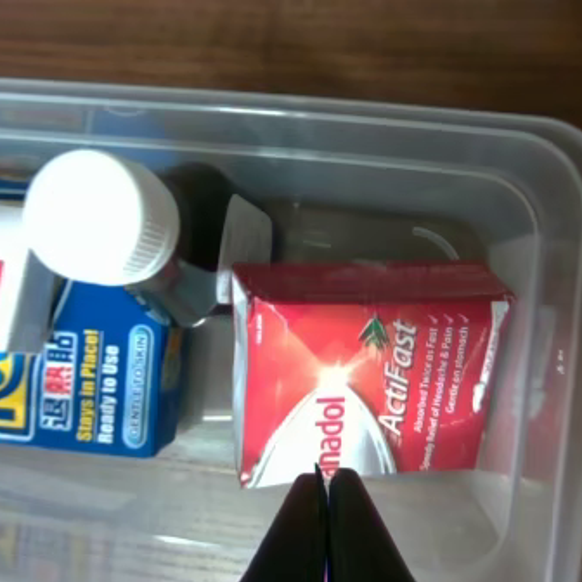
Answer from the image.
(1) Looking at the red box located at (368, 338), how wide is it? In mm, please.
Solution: 77 mm.
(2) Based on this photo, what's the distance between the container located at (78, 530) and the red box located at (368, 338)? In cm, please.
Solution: 17 cm.
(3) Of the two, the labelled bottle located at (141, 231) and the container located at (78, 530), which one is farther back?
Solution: The container.
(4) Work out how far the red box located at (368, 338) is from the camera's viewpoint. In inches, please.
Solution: 7 in.
